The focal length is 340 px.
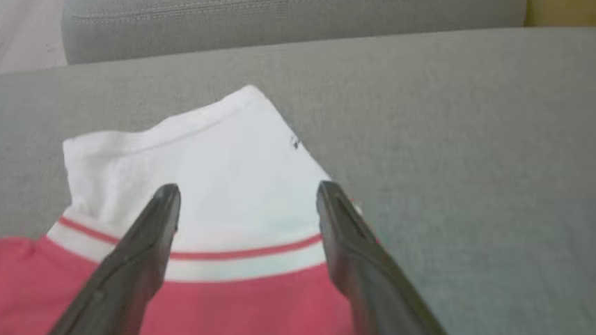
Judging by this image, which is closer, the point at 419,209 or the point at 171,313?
the point at 171,313

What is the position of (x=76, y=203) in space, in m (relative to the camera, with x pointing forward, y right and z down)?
(0.166, -0.117, 0.019)

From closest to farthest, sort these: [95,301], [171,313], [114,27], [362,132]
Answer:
[95,301]
[171,313]
[362,132]
[114,27]

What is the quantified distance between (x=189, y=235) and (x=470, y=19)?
0.377m

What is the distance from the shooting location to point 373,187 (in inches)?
7.44

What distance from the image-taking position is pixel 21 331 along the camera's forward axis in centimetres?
13.1

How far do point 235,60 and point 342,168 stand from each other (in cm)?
12.7

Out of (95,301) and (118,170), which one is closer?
(95,301)

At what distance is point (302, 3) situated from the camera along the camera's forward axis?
1.191 feet

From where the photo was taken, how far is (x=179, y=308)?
0.145 meters

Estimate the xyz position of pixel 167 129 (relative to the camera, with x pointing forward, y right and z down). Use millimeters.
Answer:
(202, -80, -23)

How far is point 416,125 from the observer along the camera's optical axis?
0.706ft

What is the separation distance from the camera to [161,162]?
0.189 m

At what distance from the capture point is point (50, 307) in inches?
5.39

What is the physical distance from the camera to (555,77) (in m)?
0.243

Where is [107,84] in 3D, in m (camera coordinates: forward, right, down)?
(0.246, -0.147, -0.064)

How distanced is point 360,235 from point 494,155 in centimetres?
14.6

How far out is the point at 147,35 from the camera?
373 mm

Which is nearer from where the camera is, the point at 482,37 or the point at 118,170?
the point at 118,170

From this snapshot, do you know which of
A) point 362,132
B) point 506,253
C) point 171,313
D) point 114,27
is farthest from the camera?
point 114,27

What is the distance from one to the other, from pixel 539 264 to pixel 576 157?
0.071 meters

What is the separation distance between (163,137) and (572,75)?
0.869 ft

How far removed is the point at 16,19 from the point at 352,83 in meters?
1.222
